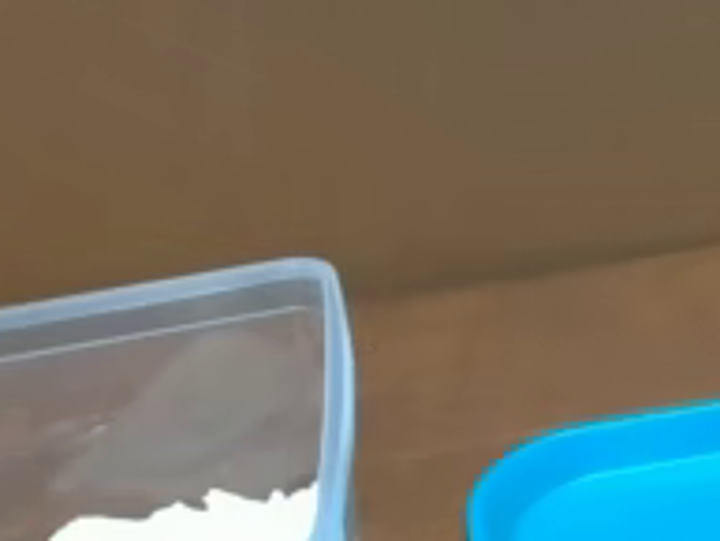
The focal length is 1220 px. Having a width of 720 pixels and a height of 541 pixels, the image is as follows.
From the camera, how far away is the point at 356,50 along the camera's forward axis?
596 mm

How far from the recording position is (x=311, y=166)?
62.1 centimetres

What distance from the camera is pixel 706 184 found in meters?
0.608

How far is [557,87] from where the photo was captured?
59.5 centimetres

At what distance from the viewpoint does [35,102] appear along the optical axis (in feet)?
2.039

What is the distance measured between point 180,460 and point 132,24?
9.71 inches

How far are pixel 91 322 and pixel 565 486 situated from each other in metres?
0.172

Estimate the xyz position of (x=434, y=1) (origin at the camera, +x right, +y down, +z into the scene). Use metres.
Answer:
(0.037, -0.124, 0.583)

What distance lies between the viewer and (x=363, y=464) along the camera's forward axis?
0.479m

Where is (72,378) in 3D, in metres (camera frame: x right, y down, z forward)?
(-0.096, 0.038, 0.425)

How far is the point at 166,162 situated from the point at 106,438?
222mm

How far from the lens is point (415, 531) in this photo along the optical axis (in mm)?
430

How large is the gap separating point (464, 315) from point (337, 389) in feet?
0.907

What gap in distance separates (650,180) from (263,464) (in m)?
0.275

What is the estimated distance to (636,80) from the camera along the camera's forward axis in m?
0.590

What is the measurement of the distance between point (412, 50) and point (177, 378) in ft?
0.773

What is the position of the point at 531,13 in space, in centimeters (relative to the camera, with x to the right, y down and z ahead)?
(8.2, -11.9, 58.1)

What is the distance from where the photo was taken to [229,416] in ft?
1.417
